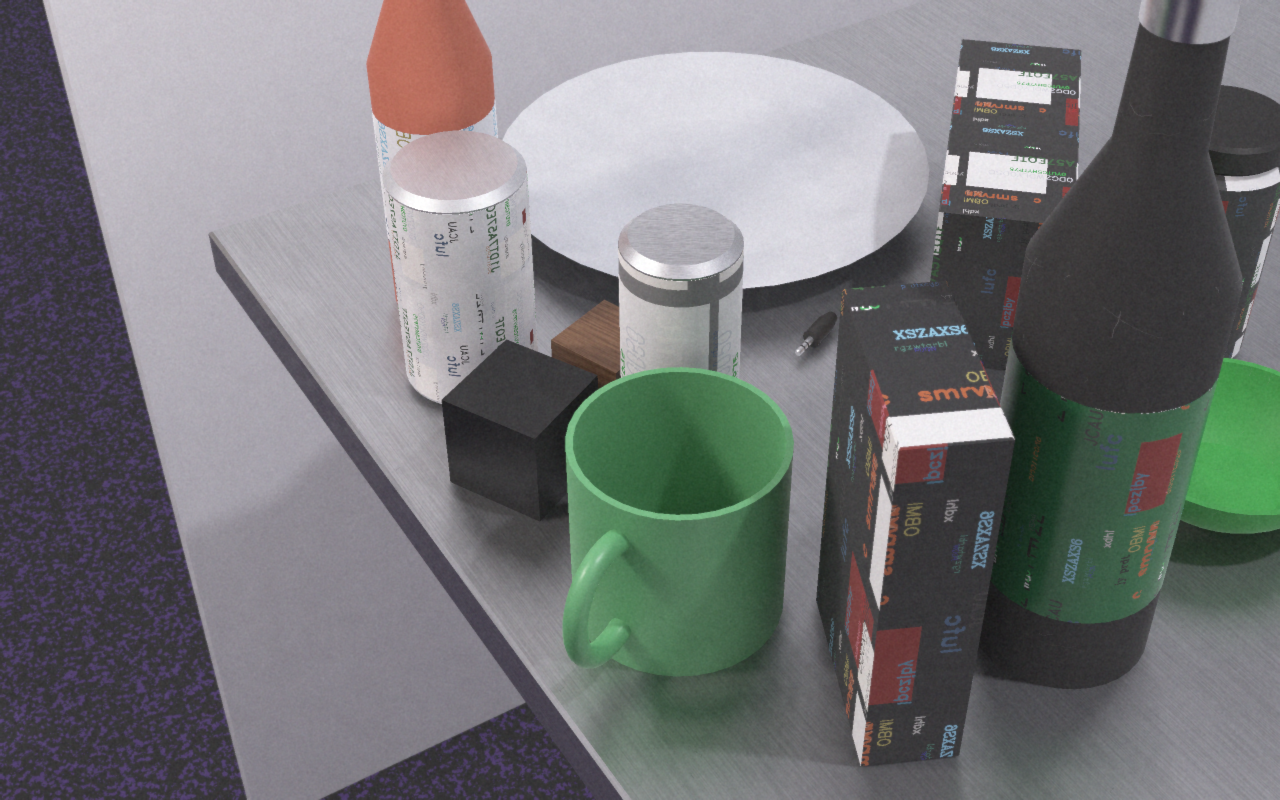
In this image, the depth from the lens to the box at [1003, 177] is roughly 83.7 cm.
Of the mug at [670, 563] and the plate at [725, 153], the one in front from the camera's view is the mug.
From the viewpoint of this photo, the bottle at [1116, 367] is 60.5 cm away.
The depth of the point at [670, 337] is 73.3 cm.
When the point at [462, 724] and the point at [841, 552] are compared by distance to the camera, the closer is the point at [841, 552].
